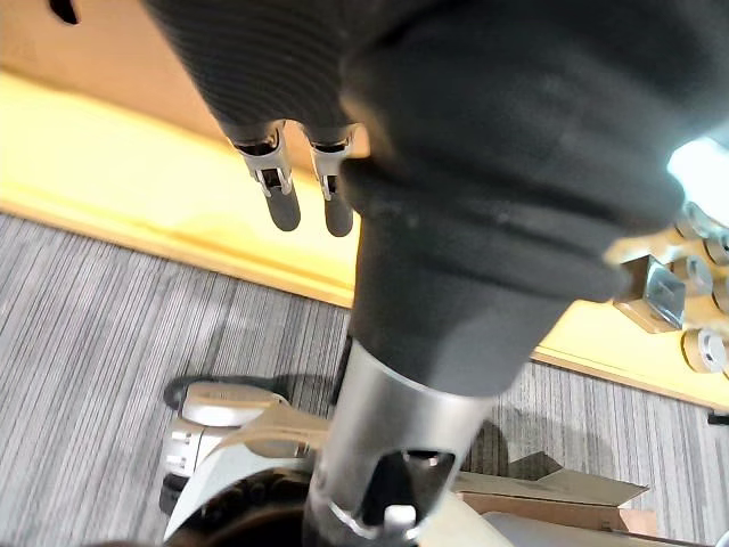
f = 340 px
Along the viewing direction, how far away is point [50, 522]?
Answer: 40.8 centimeters.
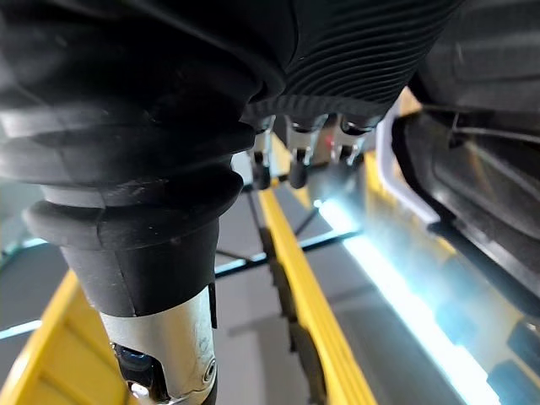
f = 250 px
Along the viewing direction, how far away is point [441, 221]?
Answer: 40.3 centimeters.
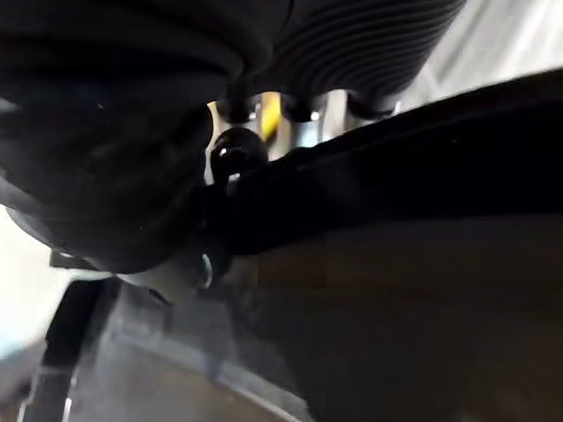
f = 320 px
Along the viewing direction, how far away is point [171, 29]?
Answer: 4.5 centimeters.
